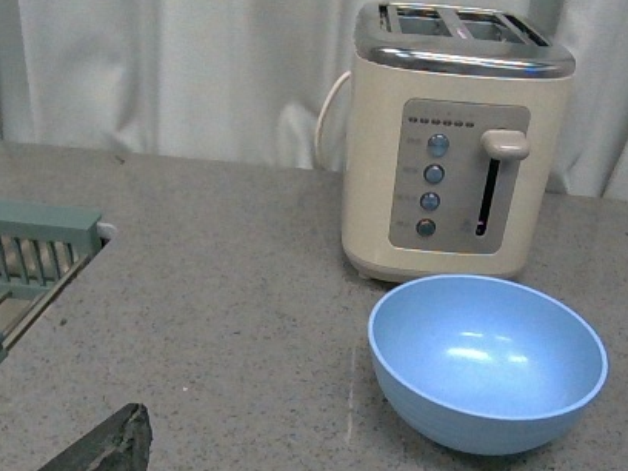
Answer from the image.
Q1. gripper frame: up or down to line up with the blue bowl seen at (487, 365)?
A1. Down

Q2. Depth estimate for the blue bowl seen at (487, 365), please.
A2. 413mm

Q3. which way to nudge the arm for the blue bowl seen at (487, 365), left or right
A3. Right

